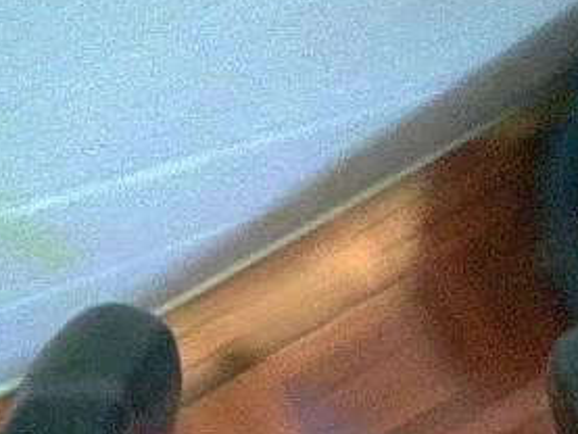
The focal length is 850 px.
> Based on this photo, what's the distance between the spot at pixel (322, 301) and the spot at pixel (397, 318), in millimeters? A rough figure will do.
61
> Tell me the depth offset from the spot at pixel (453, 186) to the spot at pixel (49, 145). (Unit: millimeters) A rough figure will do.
-469
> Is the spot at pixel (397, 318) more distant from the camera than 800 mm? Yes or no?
no
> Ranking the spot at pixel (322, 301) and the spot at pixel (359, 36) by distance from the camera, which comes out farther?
spot at pixel (322, 301)
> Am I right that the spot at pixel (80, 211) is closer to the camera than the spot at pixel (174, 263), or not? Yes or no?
yes
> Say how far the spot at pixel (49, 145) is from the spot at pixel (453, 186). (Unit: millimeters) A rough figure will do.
506
